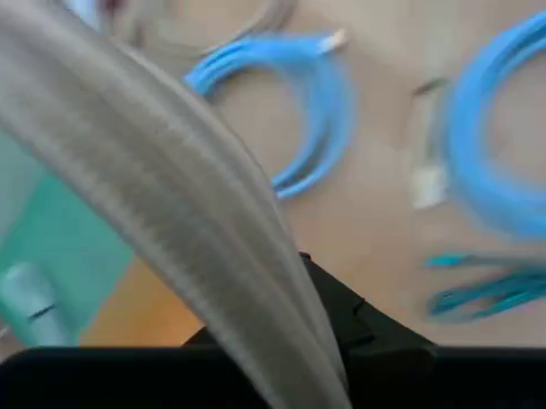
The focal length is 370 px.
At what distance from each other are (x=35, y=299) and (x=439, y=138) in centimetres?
40.0

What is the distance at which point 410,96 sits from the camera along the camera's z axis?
274 millimetres

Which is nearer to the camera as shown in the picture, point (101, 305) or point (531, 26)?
point (531, 26)

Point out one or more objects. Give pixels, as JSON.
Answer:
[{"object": "beige braided cable", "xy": [141, 170]}]

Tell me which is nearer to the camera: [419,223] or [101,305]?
[419,223]

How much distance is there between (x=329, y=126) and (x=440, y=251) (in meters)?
0.121

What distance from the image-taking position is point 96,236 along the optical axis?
341mm

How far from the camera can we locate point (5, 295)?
370mm

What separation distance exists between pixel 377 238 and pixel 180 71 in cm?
21.7

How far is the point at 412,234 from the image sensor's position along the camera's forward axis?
0.272m

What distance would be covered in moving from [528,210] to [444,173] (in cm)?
5.3

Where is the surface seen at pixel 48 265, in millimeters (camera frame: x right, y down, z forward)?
(-230, 62, 356)

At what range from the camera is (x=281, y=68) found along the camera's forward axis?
281 mm

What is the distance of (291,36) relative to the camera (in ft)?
0.974

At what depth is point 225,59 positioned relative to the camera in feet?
0.942

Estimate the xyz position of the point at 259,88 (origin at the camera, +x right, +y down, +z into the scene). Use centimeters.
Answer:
(-1.1, -9.6, 30.3)

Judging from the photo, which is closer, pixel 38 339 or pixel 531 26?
pixel 531 26

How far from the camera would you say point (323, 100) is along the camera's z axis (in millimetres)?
284
